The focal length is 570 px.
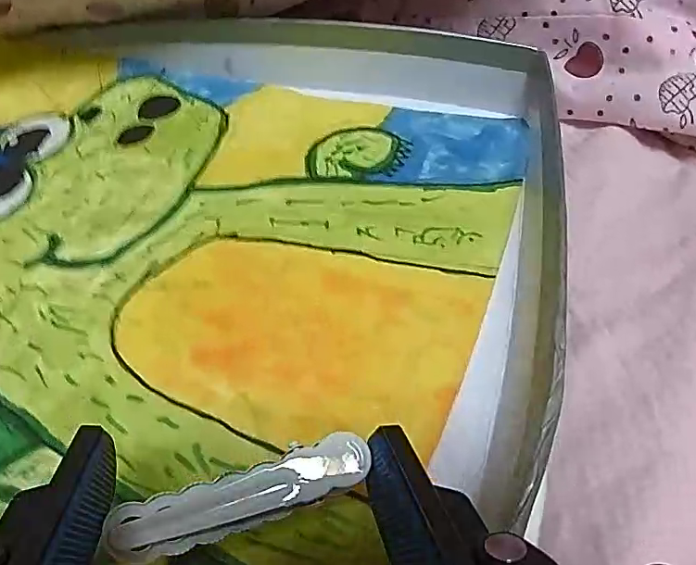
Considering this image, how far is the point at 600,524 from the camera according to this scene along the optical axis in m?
0.125

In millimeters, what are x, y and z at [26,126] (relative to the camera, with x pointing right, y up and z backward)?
(-174, 89, -270)

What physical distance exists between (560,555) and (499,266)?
0.097 m

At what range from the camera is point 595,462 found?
0.137 m

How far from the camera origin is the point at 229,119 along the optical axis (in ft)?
0.829

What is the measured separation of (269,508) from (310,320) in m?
0.078

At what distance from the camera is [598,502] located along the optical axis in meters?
0.129

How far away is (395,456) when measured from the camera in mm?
106

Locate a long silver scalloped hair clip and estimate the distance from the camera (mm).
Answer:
(240,495), 107 mm

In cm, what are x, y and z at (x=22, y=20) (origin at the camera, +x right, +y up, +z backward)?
(-16.9, 14.5, -24.7)

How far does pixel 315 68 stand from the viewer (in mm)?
249

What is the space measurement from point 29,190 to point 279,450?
0.179 meters

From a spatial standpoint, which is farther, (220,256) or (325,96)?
(325,96)

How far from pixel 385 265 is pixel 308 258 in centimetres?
2.6

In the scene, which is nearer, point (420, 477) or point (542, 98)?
point (420, 477)

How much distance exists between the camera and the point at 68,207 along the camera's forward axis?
222 millimetres

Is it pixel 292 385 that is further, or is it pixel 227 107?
pixel 227 107

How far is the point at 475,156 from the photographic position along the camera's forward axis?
0.737 feet
